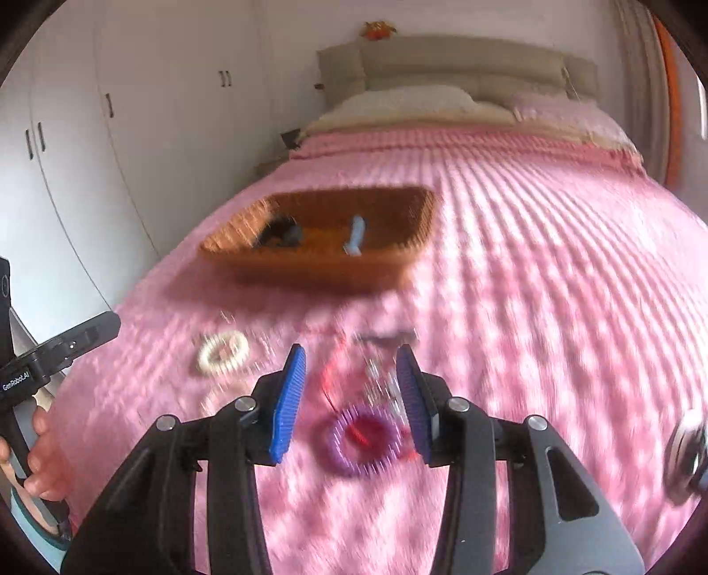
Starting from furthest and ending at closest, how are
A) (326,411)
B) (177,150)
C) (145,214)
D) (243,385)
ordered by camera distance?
(177,150), (145,214), (243,385), (326,411)

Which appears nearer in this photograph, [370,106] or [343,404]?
[343,404]

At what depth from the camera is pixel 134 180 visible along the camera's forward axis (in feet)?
2.74

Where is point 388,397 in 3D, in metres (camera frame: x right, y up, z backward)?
(0.027, -0.083, -0.193)

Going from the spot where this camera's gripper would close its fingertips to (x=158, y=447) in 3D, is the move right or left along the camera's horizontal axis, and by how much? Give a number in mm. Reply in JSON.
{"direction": "left", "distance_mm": 55}

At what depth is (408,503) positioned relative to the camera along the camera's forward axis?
12.9cm

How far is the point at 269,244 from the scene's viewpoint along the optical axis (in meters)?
0.34

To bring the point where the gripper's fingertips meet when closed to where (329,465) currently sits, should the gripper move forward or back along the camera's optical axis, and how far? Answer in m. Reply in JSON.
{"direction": "forward", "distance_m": 0.029}

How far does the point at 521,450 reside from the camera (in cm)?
5.7

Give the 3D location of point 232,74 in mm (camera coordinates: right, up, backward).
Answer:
(-788, 1389, -1241)

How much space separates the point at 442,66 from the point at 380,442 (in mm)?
1798

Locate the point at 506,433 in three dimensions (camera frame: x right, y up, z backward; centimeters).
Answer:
(4.6, -4.4, -6.4)

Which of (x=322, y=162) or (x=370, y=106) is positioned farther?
(x=370, y=106)

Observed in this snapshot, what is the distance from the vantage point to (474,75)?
1124 mm

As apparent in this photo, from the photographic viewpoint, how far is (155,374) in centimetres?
23.7

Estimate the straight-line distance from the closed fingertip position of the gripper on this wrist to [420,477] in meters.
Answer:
0.10

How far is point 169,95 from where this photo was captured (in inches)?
34.46

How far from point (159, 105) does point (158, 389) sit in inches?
54.44

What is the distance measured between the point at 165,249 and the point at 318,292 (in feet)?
3.81

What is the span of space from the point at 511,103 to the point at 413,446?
1322 millimetres

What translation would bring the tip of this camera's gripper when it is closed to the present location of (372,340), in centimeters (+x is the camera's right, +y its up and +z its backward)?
(1.6, -1.0, -11.0)

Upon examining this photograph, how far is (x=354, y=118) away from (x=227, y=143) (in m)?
0.86

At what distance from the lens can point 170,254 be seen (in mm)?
483

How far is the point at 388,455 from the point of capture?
0.517ft

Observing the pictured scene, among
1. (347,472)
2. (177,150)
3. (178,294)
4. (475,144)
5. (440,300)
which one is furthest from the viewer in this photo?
(177,150)

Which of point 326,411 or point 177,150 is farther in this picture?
point 177,150

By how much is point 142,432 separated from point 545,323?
408 millimetres
